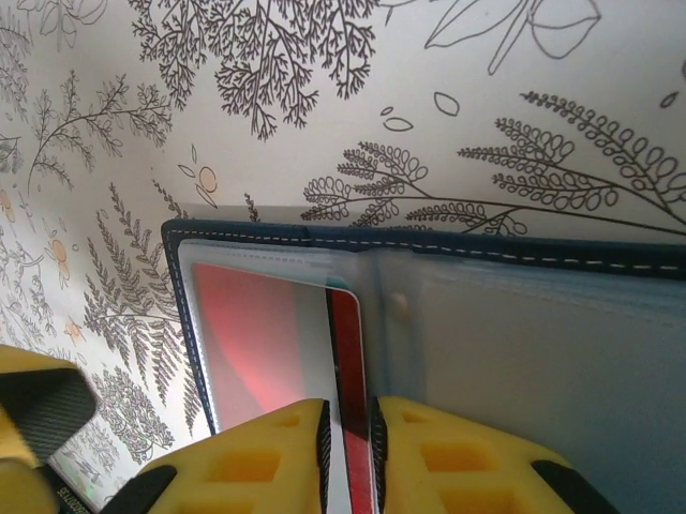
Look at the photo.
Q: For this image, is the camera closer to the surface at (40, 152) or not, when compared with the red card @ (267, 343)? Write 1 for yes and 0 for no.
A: 0
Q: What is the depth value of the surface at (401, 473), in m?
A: 0.062 m
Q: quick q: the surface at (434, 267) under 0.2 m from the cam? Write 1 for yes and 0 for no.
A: 1
